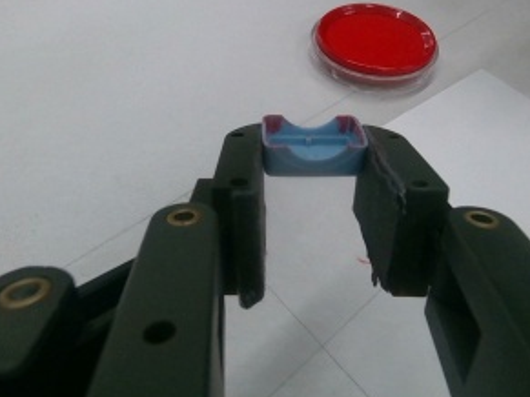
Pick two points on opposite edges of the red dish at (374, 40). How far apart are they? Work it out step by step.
True size ≈ 7.6 cm
Opposite edges: (315, 44), (438, 44)
Size in pixels = 438 - 315 = 123 px
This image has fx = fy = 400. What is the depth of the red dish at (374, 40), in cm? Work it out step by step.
Distance = focal length * true size / size in pixels = 400 * 7.6 / 123 = 24.7 cm
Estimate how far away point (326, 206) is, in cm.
18.3
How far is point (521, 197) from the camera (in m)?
0.19
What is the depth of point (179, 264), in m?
0.06
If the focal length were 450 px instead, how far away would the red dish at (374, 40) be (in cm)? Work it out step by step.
Distance = focal length * true size / size in pixels = 450 * 7.6 / 123 = 27.8 cm
